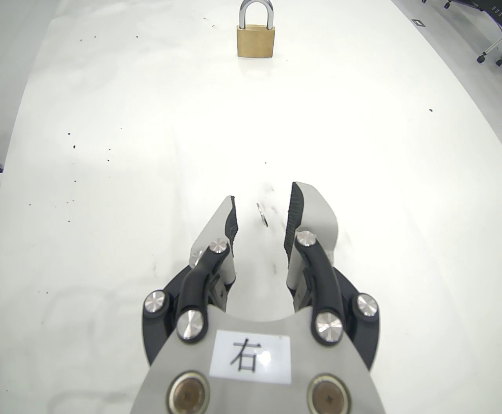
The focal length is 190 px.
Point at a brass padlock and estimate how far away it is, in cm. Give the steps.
Location: (255, 39)
Endpoints: (237, 28), (275, 28)
Apparent size = 275 - 237 = 38 px
Actual size ≈ 4.4 cm
Distance from the camera = focal length · actual size / apparent size = 190 · 4.4 / 38 = 22.0 cm
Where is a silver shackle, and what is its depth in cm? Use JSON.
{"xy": [243, 20], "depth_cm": 19.8}
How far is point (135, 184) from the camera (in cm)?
17.5
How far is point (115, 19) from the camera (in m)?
0.256
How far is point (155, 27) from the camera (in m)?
0.249
